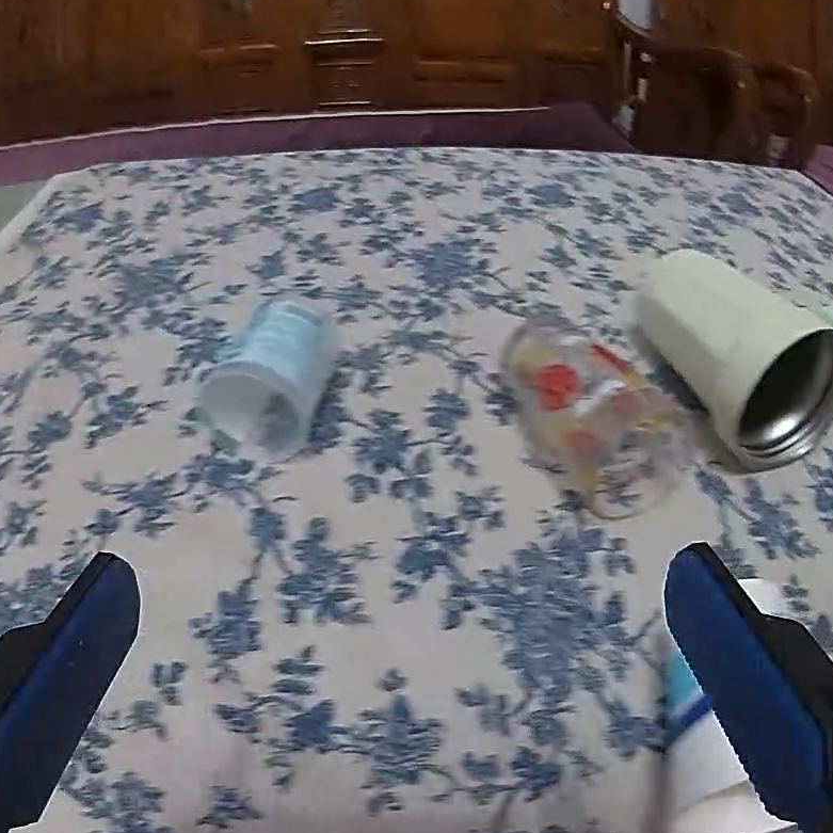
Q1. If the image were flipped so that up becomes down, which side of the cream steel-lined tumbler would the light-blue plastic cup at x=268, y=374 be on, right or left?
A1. left

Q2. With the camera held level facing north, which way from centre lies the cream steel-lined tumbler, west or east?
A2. east

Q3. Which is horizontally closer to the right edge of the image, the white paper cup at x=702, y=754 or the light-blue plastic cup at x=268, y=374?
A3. the white paper cup

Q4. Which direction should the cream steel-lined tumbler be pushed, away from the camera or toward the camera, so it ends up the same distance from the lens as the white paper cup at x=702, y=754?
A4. toward the camera

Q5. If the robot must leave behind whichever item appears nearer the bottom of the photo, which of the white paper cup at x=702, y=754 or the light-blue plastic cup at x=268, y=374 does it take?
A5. the light-blue plastic cup

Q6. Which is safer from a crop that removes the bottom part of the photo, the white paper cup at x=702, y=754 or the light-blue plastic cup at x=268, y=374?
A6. the light-blue plastic cup

